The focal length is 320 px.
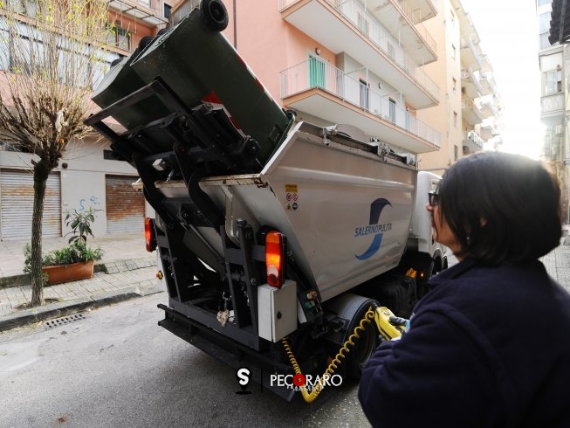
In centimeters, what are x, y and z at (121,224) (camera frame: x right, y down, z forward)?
(-736, 45, 1431)

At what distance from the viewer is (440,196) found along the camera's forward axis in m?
1.11

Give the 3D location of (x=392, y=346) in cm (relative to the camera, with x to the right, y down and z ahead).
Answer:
(36, 44, 110)

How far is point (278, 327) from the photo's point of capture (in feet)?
7.82

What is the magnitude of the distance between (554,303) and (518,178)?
0.36m

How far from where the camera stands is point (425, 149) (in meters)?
18.9

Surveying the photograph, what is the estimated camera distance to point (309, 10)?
10.3m

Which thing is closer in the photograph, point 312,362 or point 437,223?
point 437,223

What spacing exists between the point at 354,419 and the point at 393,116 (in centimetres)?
1571

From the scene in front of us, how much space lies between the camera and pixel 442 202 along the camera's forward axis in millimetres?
1103

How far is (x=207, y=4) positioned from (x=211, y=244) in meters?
1.96

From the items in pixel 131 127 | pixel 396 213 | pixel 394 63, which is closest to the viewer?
pixel 131 127

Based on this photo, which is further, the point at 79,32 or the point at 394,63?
the point at 394,63

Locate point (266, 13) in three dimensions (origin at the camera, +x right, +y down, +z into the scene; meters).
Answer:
(-0.66, -7.09, 11.44)

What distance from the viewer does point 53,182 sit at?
12.1 m

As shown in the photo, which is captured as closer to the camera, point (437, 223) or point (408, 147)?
point (437, 223)

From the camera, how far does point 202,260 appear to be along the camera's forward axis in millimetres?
3368

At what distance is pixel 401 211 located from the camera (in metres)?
4.14

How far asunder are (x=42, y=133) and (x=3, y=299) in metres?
3.23

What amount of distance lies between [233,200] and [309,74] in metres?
10.1

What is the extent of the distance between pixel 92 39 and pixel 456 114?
83.2ft

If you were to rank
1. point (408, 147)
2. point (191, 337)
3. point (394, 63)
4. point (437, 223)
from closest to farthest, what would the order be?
point (437, 223)
point (191, 337)
point (394, 63)
point (408, 147)

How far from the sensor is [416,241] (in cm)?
478
